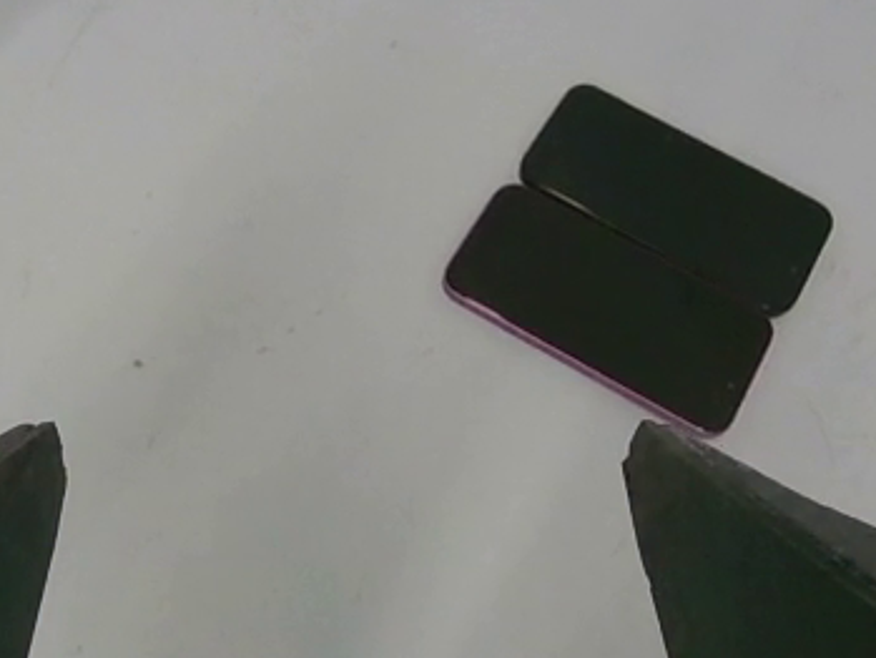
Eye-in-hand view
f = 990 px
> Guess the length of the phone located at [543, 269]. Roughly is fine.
0.14 m.
